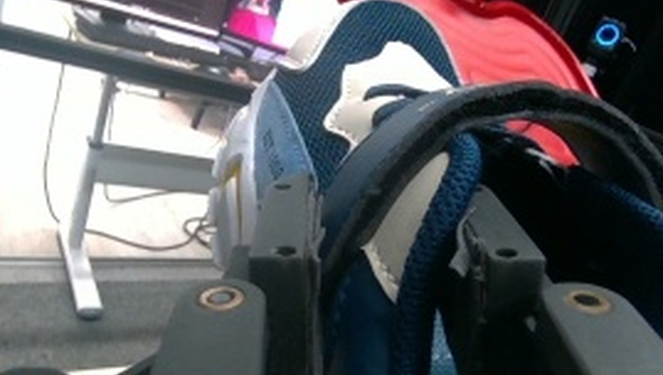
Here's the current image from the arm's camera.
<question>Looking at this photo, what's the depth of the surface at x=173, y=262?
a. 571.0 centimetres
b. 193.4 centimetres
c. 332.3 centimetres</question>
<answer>b</answer>
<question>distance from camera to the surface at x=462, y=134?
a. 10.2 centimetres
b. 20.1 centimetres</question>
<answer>a</answer>
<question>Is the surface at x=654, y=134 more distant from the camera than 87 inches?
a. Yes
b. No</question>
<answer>b</answer>
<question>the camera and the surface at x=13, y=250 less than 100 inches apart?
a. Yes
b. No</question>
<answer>a</answer>
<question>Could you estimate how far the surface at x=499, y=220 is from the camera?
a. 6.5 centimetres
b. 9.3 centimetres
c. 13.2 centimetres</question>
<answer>b</answer>
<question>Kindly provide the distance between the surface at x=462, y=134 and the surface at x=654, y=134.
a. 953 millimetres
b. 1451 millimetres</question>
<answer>b</answer>
